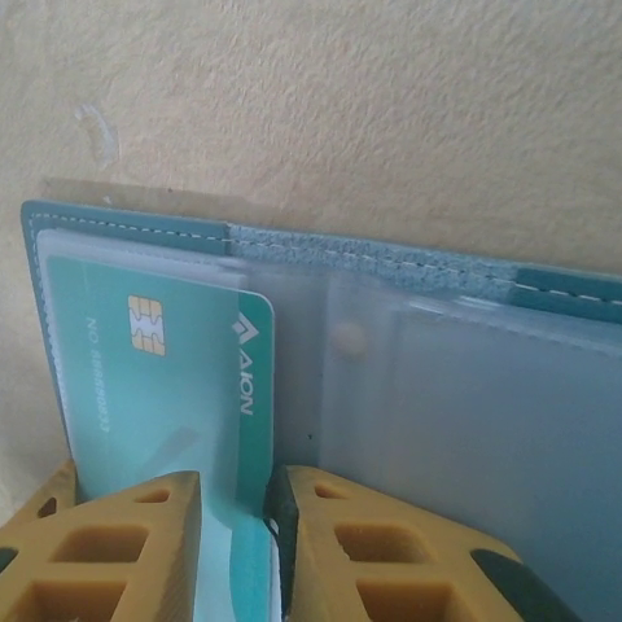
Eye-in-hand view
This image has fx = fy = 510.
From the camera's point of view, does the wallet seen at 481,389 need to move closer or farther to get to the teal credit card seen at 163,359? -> farther
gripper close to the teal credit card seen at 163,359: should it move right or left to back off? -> right
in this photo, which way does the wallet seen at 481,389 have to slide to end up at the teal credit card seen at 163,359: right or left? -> left
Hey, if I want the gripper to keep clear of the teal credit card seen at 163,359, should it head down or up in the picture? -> down
